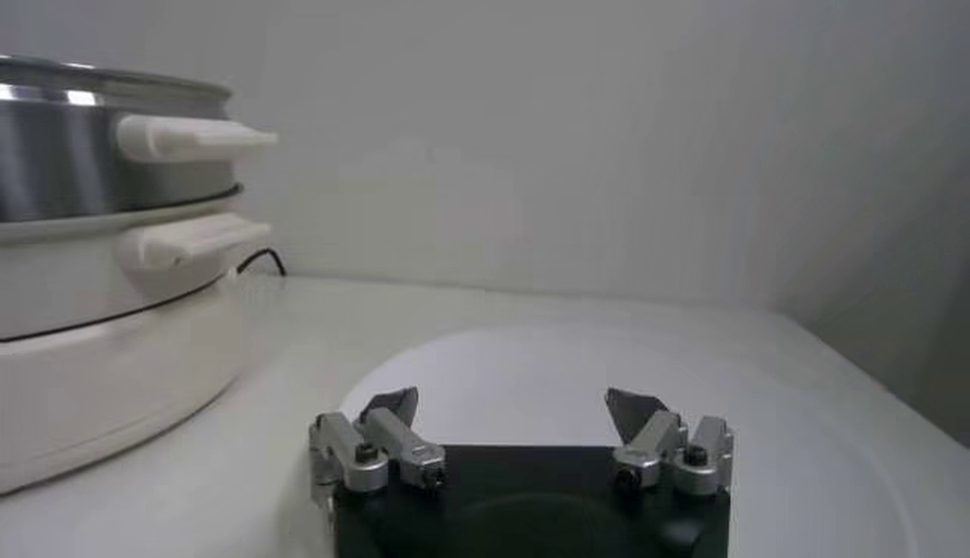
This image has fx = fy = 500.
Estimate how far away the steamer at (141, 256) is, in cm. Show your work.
True size ≈ 21.7 cm
Opposite edges: (141, 73), (141, 442)
Apparent size = 442 - 73 = 369 px
Distance from the camera = focal length × true size / apparent size = 500 × 21.7 / 369 = 29.4 cm
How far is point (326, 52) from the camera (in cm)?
58.8
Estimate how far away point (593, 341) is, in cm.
45.2
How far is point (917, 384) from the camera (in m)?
0.626
